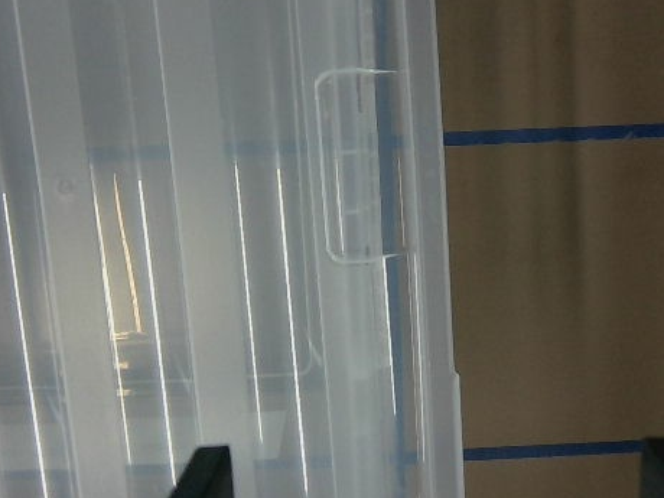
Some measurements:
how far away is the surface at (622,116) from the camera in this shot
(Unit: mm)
459

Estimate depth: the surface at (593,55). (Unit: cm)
45.2

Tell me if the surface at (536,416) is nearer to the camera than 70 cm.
yes

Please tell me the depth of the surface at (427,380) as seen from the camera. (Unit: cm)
30.9

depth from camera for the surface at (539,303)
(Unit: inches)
19.2

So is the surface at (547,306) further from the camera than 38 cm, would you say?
yes

